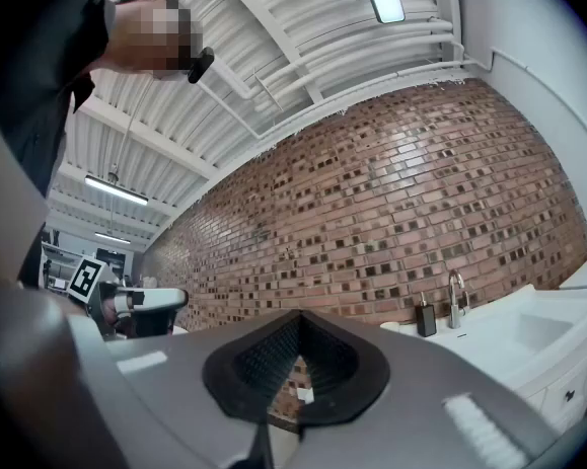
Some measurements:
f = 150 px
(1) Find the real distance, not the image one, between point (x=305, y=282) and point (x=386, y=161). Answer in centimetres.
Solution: About 89.3 centimetres.
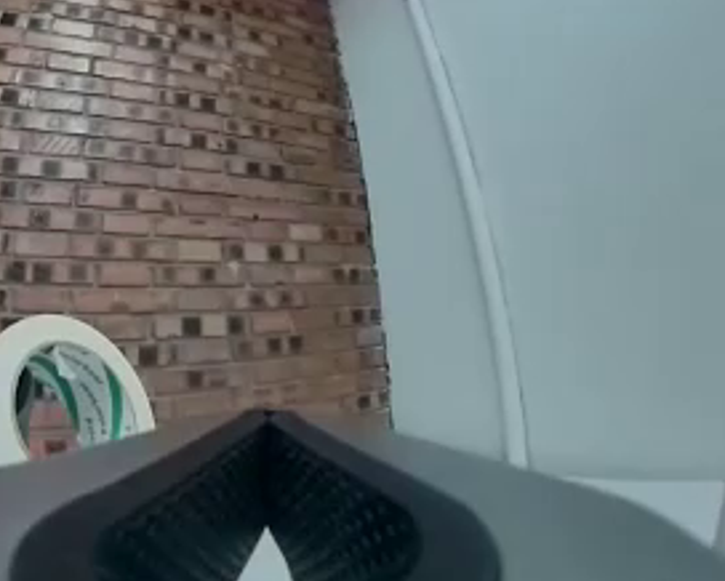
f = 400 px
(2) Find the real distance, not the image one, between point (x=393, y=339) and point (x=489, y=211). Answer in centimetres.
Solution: About 46.1 centimetres.
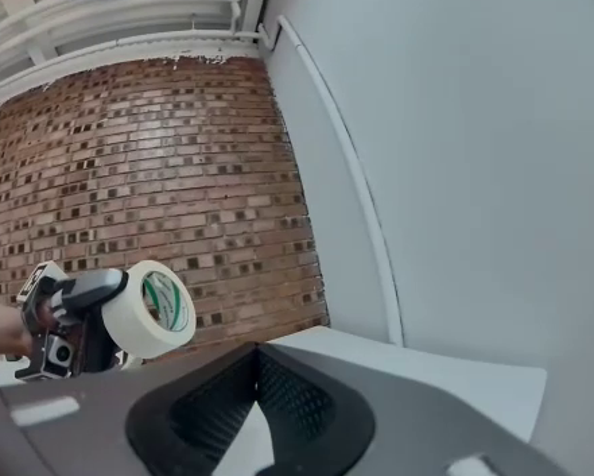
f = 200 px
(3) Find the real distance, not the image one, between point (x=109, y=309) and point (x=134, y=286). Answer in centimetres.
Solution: About 3.3 centimetres.
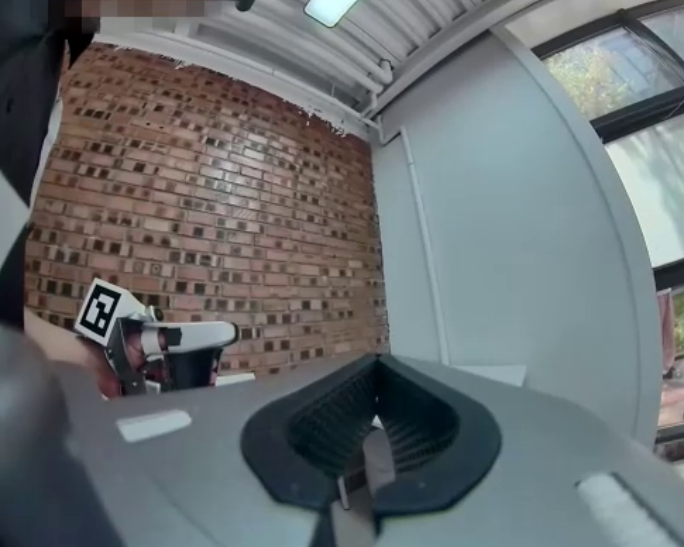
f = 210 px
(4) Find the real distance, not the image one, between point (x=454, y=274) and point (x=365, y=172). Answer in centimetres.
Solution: About 104.0 centimetres.
